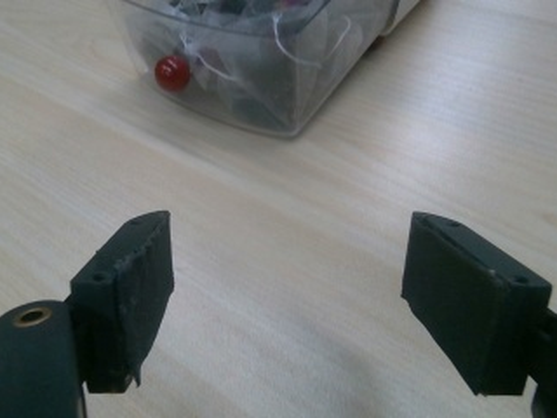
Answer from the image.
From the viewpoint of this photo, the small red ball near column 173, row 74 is 18 centimeters away.
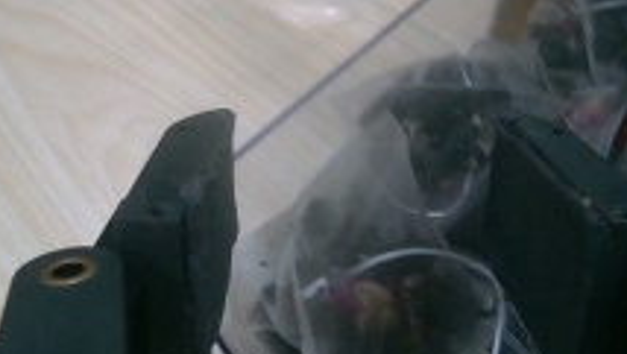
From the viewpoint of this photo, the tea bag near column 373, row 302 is 13 centimeters away.
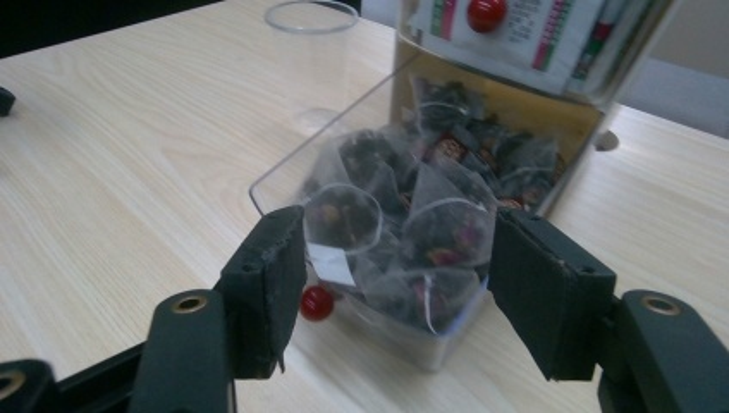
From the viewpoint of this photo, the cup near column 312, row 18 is 31 centimeters away.
